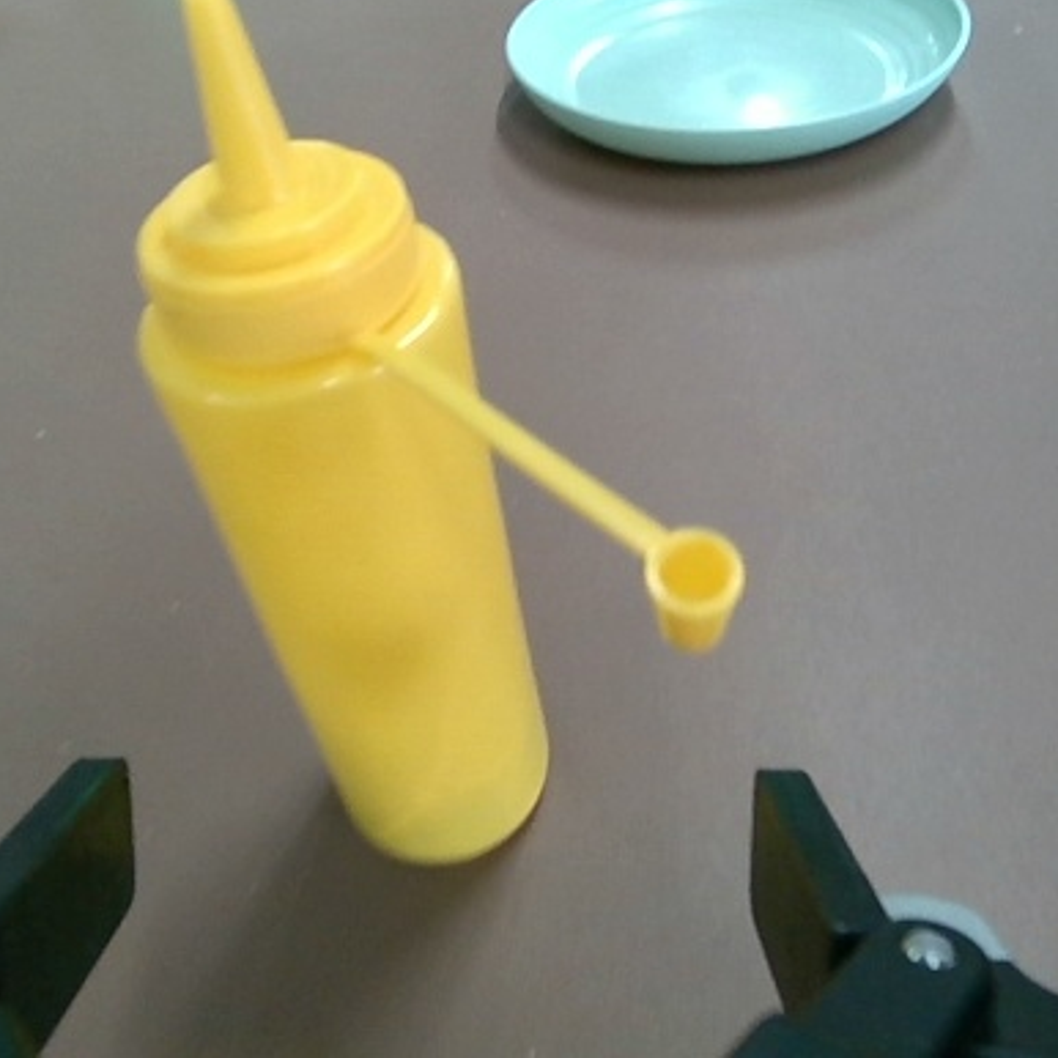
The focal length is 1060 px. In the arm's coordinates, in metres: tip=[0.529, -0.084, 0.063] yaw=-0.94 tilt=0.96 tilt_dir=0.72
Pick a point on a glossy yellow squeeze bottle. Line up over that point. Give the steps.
Glossy yellow squeeze bottle: pixel (346, 494)
Going straight down, the gripper lands at: (513, 963)
Gap right in the image ≈ -0.007 m
Gap up in the image ≈ 0.020 m
Image right, in the arm's axes = (cos(yaw), sin(yaw)) = (cos(-0.94), sin(-0.94)) = (0.590, -0.808)
Image up, in the arm's axes = (-sin(yaw), cos(yaw)) = (0.808, 0.590)
Move = gap right * image right + gap up * image up = -0.007 * (0.590, -0.808) + 0.020 * (0.808, 0.590) = (0.012, 0.017) m
Goal = tip + move = (0.529, -0.084) + (0.012, 0.017) = (0.541, -0.067) m
Distance to move = sqrt(0.012^2 + 0.017^2) = 0.021 m
Lined up to begin with (within 0.02 m)? 0.021 >= 0.02, so no
